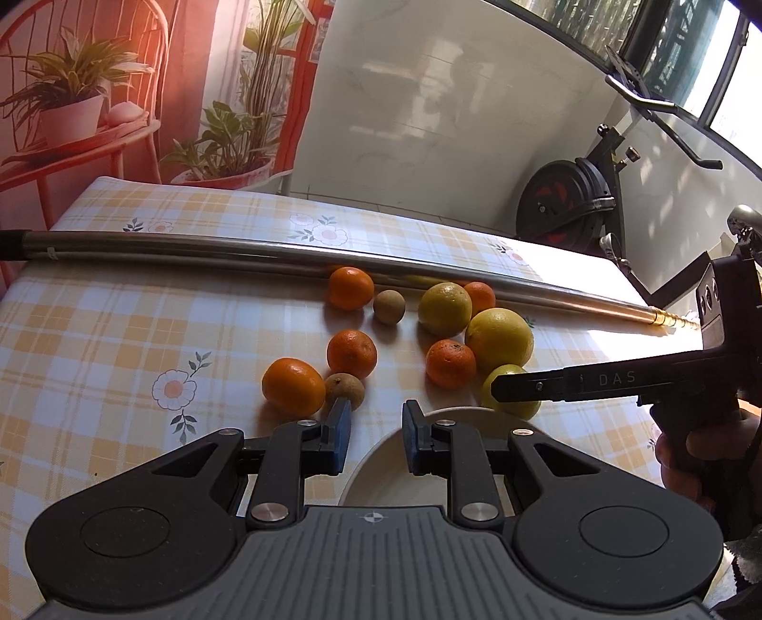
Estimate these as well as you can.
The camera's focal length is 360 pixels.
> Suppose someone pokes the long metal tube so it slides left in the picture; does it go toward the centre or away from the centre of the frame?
away from the centre
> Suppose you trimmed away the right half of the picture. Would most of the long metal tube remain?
yes
